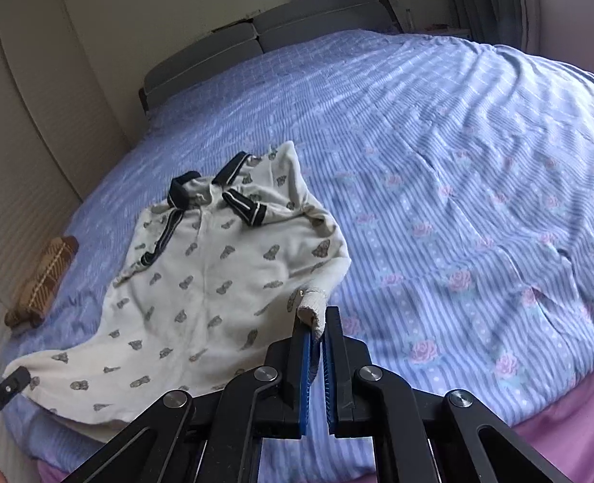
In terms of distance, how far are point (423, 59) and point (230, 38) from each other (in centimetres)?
150.9

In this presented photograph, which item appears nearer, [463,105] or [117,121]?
[463,105]

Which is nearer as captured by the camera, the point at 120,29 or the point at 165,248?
the point at 165,248

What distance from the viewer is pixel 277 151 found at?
1.505ft

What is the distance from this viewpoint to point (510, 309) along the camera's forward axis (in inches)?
7.20

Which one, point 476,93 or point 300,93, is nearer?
point 476,93

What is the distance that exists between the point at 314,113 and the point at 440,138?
0.929ft

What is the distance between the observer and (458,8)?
1.461 meters

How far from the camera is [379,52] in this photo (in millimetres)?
989

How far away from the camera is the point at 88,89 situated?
1.706 metres

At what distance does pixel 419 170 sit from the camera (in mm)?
336

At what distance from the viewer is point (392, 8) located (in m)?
1.674

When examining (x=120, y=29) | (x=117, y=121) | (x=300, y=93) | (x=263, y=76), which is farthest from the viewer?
(x=117, y=121)

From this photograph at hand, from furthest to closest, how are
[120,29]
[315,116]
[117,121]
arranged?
[117,121]
[120,29]
[315,116]

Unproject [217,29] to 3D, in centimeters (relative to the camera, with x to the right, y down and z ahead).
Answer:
(-58.4, -147.3, 163.1)

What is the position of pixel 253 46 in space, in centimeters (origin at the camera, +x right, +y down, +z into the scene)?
(-31.1, -127.8, 163.5)

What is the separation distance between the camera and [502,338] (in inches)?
6.65

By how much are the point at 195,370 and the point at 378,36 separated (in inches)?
65.11

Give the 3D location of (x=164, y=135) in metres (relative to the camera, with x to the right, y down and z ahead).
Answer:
(-0.611, -0.478, 1.192)

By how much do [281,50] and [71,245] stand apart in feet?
4.830

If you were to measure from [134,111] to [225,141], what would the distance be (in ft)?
6.722

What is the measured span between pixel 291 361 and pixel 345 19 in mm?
2080

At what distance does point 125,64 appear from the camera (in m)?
1.774
